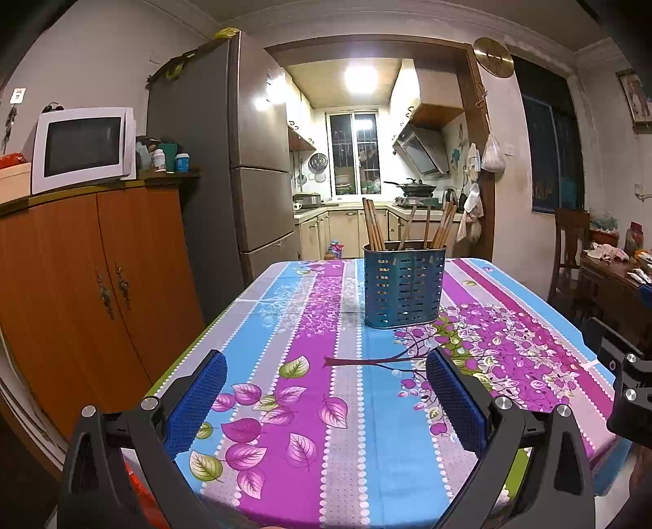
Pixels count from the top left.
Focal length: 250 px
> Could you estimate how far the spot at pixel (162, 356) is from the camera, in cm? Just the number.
76.4
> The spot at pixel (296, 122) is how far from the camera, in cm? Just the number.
224.3
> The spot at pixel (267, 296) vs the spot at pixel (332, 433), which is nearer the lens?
spot at pixel (332, 433)
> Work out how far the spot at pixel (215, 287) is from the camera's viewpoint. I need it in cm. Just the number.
106.8
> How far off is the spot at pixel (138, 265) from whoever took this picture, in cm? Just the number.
67.3
